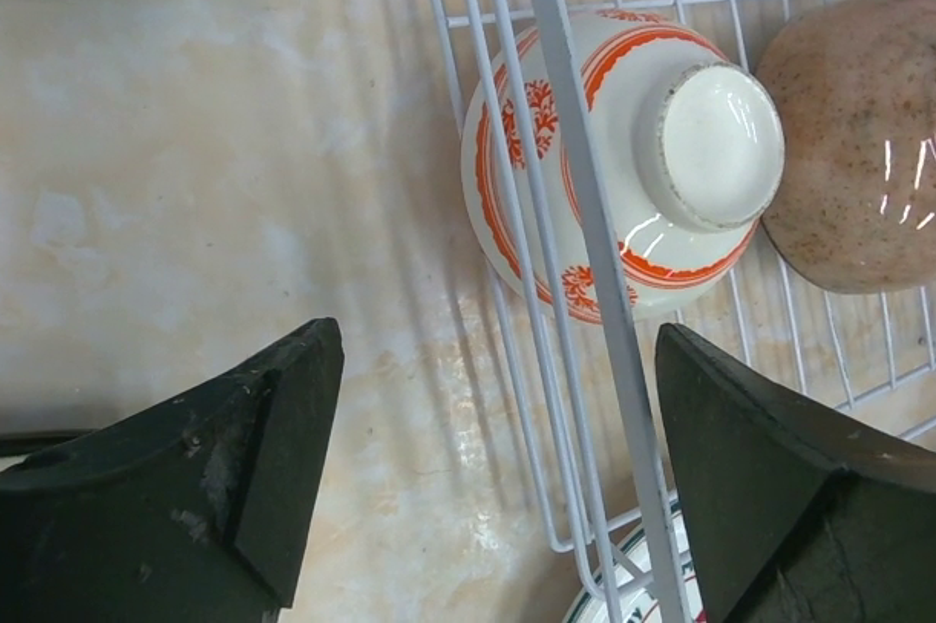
Relative to the gripper, the brown bowl at pixel (904, 86) is on the right.
The axial distance from the jaws to the brown bowl at pixel (904, 86) is 4.5 inches.
